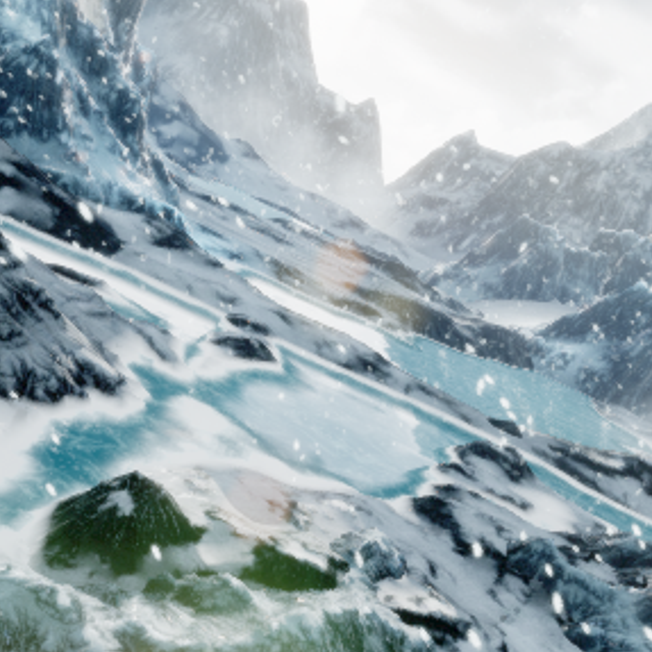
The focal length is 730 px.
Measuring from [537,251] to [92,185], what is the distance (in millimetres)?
37079

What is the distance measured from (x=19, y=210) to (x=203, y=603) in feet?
37.4

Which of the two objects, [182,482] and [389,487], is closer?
[182,482]

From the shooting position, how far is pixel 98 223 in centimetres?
1498

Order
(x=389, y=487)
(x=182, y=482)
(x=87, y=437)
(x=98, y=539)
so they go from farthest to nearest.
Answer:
(x=389, y=487)
(x=87, y=437)
(x=182, y=482)
(x=98, y=539)

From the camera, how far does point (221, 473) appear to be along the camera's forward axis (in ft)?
23.8

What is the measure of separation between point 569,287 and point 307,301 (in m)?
33.4

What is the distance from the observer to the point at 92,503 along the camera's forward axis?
5074 mm

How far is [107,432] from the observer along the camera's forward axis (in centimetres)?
756

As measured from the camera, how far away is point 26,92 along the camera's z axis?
18.9 meters

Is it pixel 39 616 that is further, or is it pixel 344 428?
pixel 344 428

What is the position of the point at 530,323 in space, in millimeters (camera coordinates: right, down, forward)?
(11847, 21, 42886)

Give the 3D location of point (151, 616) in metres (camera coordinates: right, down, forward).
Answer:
(-1.04, 1.73, 4.16)

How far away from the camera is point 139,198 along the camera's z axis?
19654mm

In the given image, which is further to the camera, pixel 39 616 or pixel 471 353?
pixel 471 353

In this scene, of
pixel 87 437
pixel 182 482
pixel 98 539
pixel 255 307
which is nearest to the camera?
pixel 98 539

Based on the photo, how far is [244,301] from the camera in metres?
15.5

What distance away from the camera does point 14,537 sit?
500 centimetres

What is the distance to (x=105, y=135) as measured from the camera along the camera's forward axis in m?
22.1

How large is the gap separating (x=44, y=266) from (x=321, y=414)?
16.3ft

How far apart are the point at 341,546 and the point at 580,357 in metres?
32.2

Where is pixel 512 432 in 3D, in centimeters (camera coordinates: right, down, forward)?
(405, 239, 1591)

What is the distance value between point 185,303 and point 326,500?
25.0ft
